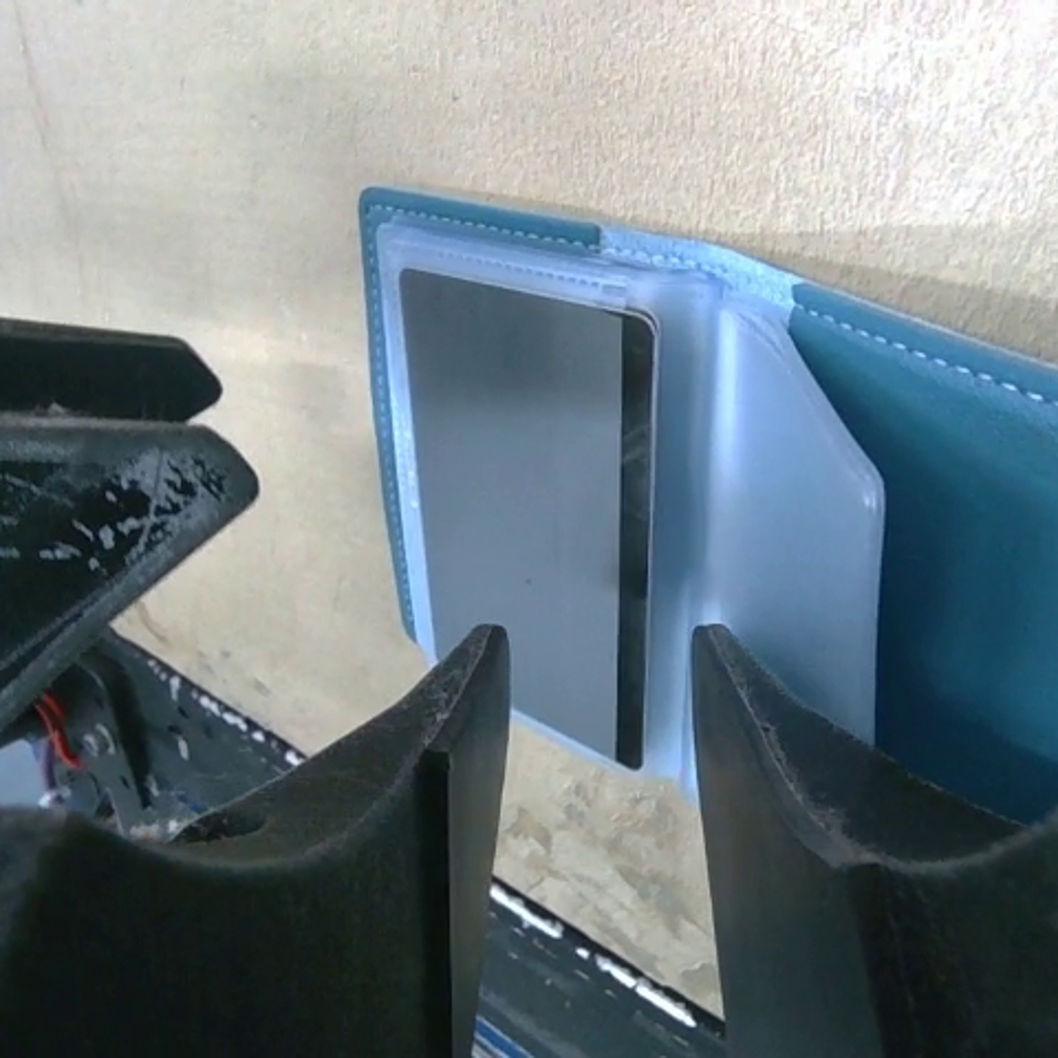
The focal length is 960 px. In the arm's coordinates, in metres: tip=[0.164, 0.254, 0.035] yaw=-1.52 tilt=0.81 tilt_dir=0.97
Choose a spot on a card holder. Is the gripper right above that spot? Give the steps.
Card holder: at (937, 512)
Where the gripper would land: (650, 610)
Error right in the picture ≈ 0.042 m
Error up in the picture ≈ 0.028 m
Picture right, in the arm's axes = (cos(yaw), sin(yaw)) = (cos(-1.52), sin(-1.52)) = (0.051, -0.999)
Picture up, in the arm's axes = (-sin(yaw), cos(yaw)) = (0.999, 0.051)
Move = error right × picture right + error up × picture up = 0.042 × (0.051, -0.999) + 0.028 × (0.999, 0.051) = (0.030, -0.041) m
Goal = tip + move = (0.164, 0.254) + (0.030, -0.041) = (0.194, 0.213) m
Distance to move = √(0.030² + (-0.041)²) = 0.051 m
Lined up (within 0.02 m)? 0.051 ≥ 0.02, so no
